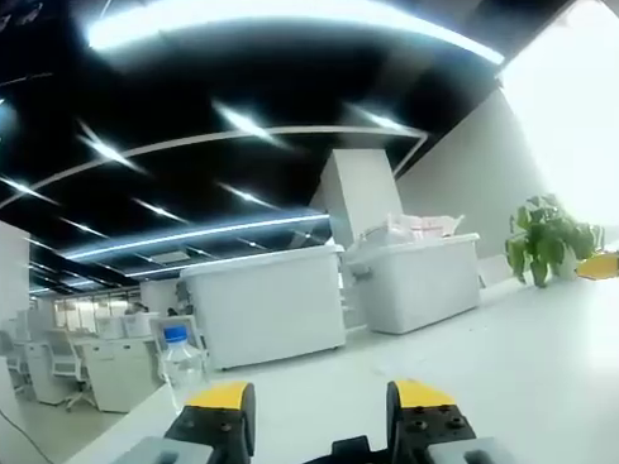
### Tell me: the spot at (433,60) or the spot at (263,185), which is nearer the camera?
the spot at (433,60)

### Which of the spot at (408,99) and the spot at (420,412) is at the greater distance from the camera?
the spot at (408,99)

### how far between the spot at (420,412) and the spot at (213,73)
2.68 m

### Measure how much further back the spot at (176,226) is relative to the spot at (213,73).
2.41 m

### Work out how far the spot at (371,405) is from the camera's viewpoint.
0.28 m

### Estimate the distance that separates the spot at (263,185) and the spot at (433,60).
2.95 m

